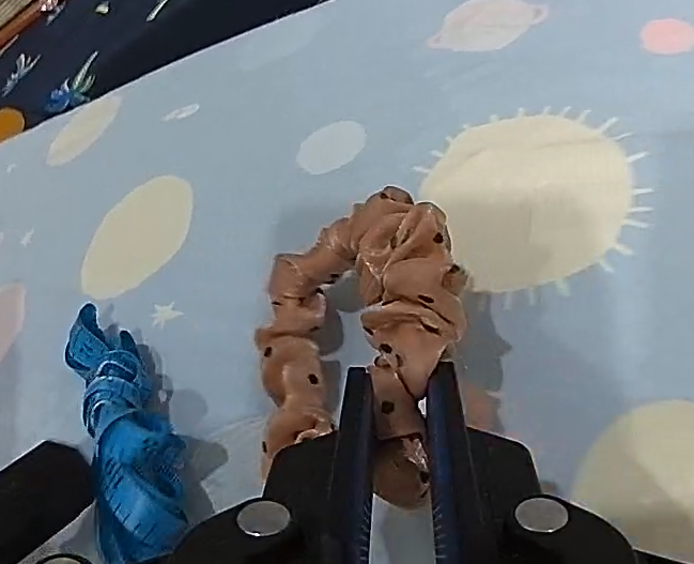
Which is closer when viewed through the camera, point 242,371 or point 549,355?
point 549,355

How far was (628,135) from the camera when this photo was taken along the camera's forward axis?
0.171 meters

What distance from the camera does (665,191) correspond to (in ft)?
0.517

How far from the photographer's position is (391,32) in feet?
0.793

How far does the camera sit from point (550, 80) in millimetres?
195

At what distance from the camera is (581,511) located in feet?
0.259

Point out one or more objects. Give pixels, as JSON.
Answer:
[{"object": "brown polka-dot scrunchie", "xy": [367, 299]}]

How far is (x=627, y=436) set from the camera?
0.429ft

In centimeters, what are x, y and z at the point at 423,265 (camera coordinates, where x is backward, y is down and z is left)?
(-13.8, -0.3, -1.6)

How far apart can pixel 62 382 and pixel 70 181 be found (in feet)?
0.374

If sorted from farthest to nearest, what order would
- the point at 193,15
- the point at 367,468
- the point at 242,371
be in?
the point at 193,15
the point at 242,371
the point at 367,468

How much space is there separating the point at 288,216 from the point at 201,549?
0.470 ft

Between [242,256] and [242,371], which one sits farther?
[242,256]

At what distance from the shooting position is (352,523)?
0.083 metres

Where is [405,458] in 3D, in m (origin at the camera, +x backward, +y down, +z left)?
(-0.124, 0.034, -0.011)

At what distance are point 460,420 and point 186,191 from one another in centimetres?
16.5

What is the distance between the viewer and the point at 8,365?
0.233m

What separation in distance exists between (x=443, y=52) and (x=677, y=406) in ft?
0.484
